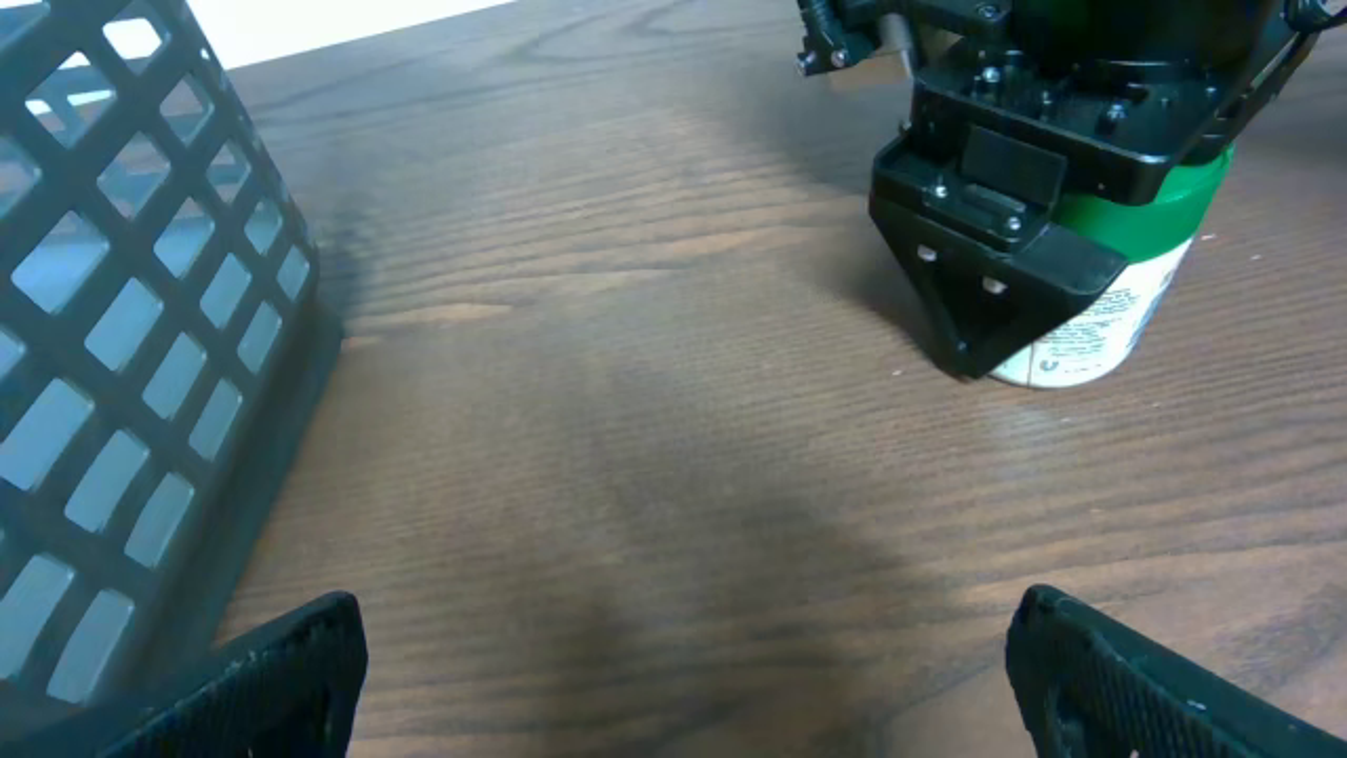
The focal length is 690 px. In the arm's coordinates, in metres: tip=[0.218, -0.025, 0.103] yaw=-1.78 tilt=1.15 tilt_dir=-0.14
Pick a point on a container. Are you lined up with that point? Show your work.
Container: pixel (1148, 232)
Spot straight below the gripper: below the image
Error right in the image ≈ 0.125 m
Error up in the image ≈ 0.115 m
Image right, in the arm's axes = (cos(yaw), sin(yaw)) = (cos(-1.78), sin(-1.78)) = (-0.208, -0.978)
Image up, in the arm's axes = (-sin(yaw), cos(yaw)) = (0.978, -0.208)
Move = error right × image right + error up × image up = 0.125 × (-0.208, -0.978) + 0.115 × (0.978, -0.208) = (0.086, -0.146) m
New position = tip + move = (0.218, -0.025) + (0.086, -0.146) = (0.304, -0.171) m
Distance to move = √(0.086² + (-0.146)²) = 0.169 m
Lined up (within 0.02 m)? 0.169 ≥ 0.02, so no
